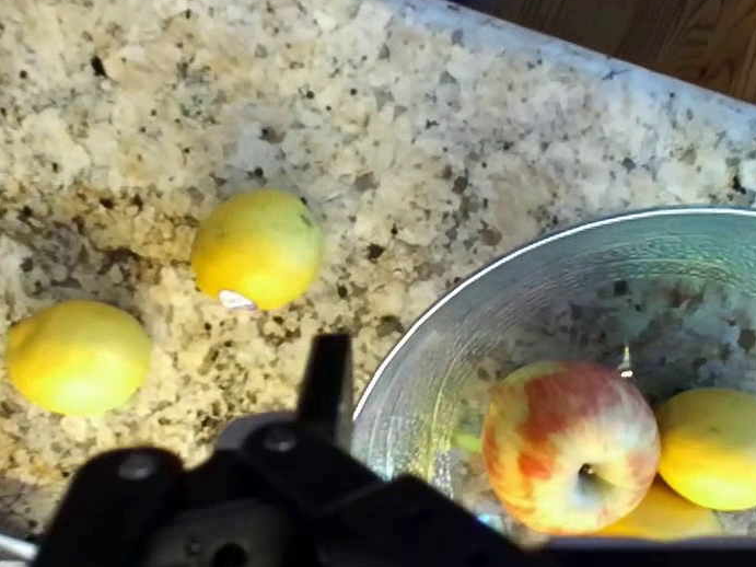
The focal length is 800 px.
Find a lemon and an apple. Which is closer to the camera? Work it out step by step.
Lemon: at (81, 344), depth ≈ 39.9 cm
Apple: at (567, 423), depth ≈ 35.3 cm
Comparison: 35.3 < 39.9
Closer: apple
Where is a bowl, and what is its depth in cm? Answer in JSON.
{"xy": [674, 294], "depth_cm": 40.7}
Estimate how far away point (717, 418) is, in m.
0.373
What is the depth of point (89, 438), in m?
0.476
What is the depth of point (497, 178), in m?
0.404
